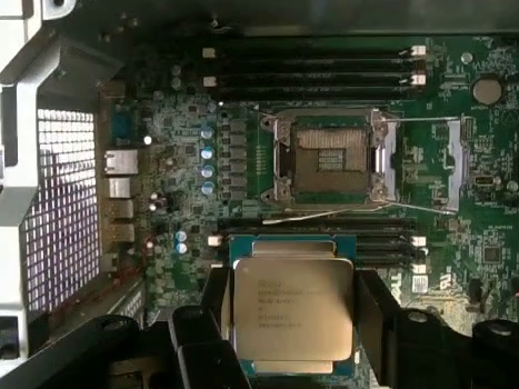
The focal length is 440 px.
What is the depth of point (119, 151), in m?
0.31
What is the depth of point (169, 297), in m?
0.34
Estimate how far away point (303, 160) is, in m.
0.33
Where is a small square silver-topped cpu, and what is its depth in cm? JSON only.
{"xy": [293, 302], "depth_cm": 14.2}
